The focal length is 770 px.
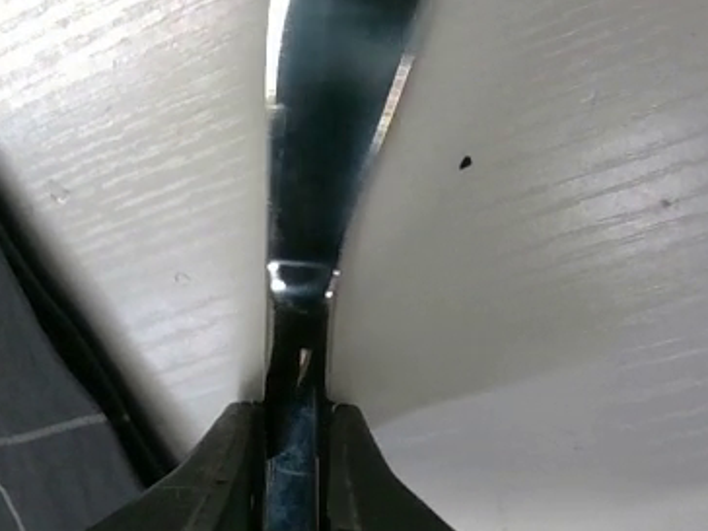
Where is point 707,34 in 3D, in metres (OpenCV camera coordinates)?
(0.050, -0.033, 0.113)

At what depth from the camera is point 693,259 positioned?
0.424 ft

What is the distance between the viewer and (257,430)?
0.13 metres

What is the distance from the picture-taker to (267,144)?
4.80 inches

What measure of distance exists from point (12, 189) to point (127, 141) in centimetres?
2.3

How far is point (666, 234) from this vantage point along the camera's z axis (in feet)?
0.42

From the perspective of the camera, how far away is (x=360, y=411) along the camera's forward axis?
0.14 m

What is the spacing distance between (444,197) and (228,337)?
0.05 m

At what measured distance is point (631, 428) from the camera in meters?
0.15

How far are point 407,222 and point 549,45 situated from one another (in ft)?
0.11

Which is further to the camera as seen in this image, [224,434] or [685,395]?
[685,395]

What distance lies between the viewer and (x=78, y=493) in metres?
0.15

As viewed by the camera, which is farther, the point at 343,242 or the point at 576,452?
the point at 576,452

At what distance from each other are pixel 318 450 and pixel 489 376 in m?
0.04

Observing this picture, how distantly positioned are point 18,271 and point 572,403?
0.10 metres

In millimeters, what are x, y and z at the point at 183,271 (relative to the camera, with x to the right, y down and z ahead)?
(-30, 1, 133)

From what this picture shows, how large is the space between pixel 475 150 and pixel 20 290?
8.1 centimetres

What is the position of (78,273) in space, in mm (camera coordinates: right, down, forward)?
(-49, 1, 134)

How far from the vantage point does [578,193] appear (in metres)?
0.12

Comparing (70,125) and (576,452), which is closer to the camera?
(70,125)

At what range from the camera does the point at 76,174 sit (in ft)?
0.41
